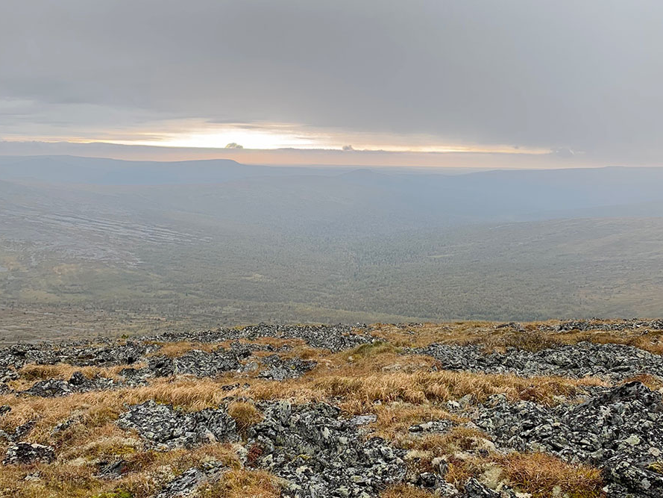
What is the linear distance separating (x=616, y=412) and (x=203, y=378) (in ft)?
63.7

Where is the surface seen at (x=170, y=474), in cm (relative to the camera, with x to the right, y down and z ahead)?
(-394, 552, 1002)

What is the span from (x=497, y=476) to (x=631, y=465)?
268 centimetres

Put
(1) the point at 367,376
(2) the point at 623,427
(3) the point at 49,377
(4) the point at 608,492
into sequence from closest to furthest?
(4) the point at 608,492 < (2) the point at 623,427 < (1) the point at 367,376 < (3) the point at 49,377

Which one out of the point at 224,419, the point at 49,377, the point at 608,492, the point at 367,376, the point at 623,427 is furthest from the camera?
the point at 49,377

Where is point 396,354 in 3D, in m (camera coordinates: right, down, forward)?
(4.71, 7.71, 30.08)

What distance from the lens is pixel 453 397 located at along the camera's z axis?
52.6 ft

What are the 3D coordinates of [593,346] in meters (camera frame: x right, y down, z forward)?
(18.46, 6.89, 29.32)

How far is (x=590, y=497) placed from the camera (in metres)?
8.38

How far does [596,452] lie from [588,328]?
127 feet

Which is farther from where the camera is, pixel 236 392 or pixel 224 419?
pixel 236 392

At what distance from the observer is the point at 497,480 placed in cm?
923

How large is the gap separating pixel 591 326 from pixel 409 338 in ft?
63.2

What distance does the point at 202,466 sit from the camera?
34.1ft

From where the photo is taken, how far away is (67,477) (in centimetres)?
995

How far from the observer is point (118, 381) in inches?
918

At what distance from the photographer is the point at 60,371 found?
24247 mm

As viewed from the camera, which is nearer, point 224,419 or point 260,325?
point 224,419

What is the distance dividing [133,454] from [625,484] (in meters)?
11.8

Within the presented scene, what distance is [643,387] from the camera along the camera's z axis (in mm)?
13129

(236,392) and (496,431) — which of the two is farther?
(236,392)

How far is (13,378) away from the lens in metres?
22.9

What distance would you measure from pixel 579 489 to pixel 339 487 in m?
5.16
